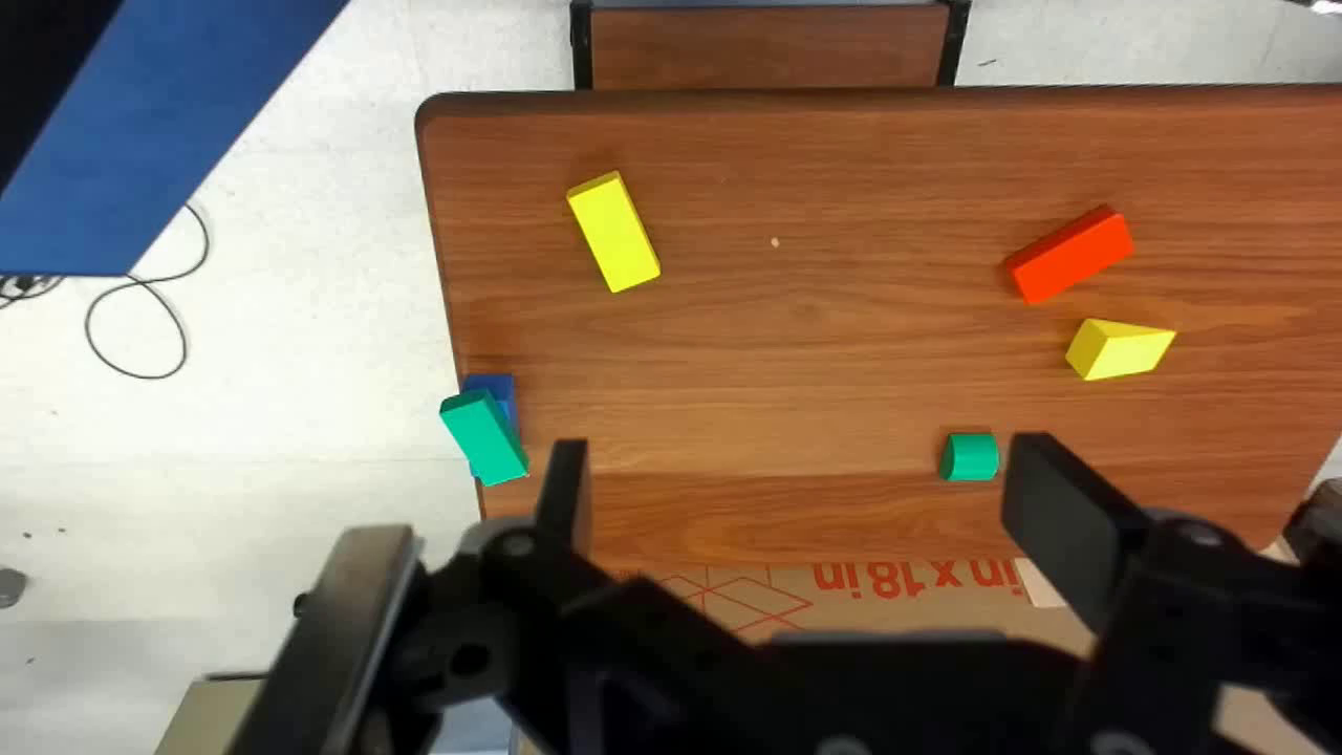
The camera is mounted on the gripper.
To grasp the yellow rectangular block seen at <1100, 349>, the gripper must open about three centimetres.
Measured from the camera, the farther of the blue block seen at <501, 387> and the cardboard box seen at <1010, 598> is the cardboard box.
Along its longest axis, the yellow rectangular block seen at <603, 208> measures six centimetres.
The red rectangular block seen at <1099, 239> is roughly three centimetres across.
